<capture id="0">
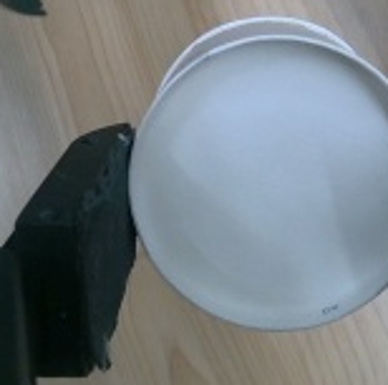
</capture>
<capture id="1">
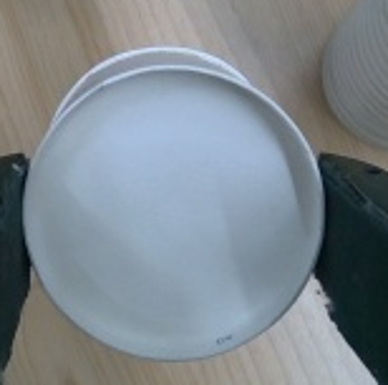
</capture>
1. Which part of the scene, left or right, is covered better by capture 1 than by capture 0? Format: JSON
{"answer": "right"}
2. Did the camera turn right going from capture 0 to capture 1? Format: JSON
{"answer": "yes"}
